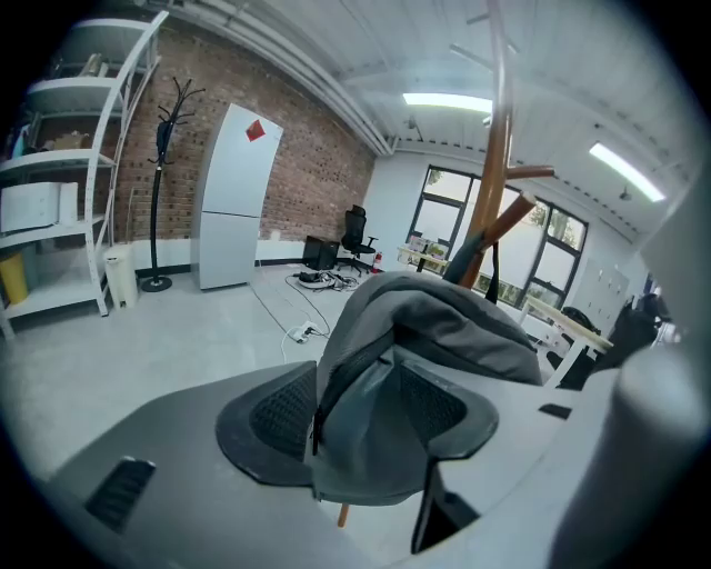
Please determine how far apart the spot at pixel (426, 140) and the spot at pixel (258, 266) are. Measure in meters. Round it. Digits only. 3.6
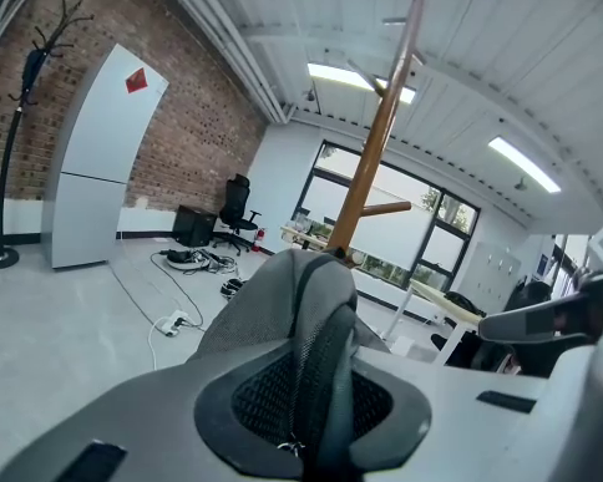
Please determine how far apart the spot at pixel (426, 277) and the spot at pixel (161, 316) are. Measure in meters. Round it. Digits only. 4.0
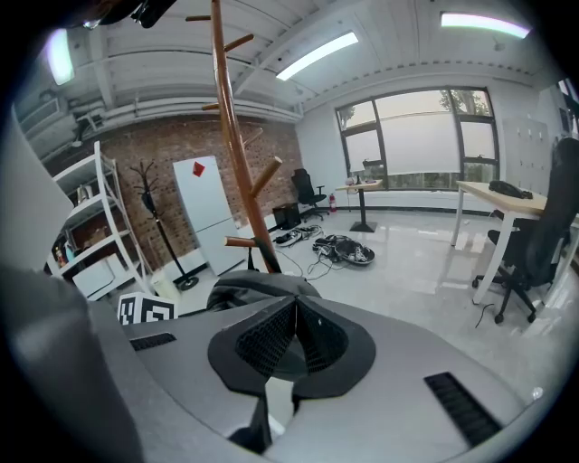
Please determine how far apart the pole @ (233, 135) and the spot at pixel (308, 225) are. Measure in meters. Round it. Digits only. 2.5
